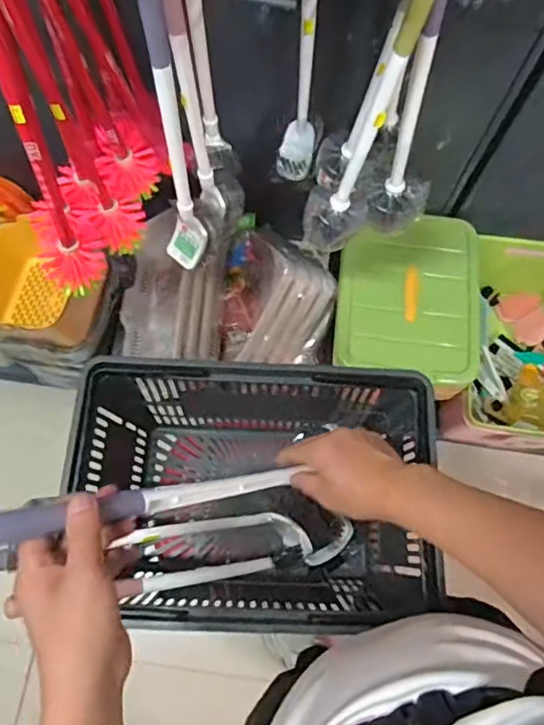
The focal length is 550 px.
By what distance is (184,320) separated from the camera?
1.052 metres

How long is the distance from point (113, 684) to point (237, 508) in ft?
1.359

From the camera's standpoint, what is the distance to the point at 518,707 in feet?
0.993

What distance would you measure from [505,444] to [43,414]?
1.289 m

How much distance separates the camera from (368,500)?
0.493 meters

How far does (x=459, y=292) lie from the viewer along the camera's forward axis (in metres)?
1.091

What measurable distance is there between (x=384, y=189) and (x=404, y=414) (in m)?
0.347

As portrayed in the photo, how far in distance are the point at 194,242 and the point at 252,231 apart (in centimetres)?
33.5

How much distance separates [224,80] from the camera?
3.237 feet

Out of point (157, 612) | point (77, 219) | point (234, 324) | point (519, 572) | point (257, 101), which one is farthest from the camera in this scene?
point (234, 324)

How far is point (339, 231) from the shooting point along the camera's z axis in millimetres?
793

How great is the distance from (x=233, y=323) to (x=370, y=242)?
1.083ft

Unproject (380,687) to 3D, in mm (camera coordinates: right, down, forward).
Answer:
(69, 204, 362)

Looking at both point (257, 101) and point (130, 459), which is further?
point (257, 101)

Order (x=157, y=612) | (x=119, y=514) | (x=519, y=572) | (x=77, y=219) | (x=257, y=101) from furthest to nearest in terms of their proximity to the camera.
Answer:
(x=257, y=101)
(x=77, y=219)
(x=157, y=612)
(x=119, y=514)
(x=519, y=572)

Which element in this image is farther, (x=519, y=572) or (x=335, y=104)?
(x=335, y=104)

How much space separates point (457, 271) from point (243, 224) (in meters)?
0.463

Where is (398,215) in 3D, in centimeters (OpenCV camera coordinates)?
(19.3, -22.4, 81.7)

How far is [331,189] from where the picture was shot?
2.675 ft

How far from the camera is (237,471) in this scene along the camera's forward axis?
968mm

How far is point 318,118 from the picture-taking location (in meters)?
0.839

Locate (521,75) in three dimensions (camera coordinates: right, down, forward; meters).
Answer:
(0.375, -0.431, 0.790)
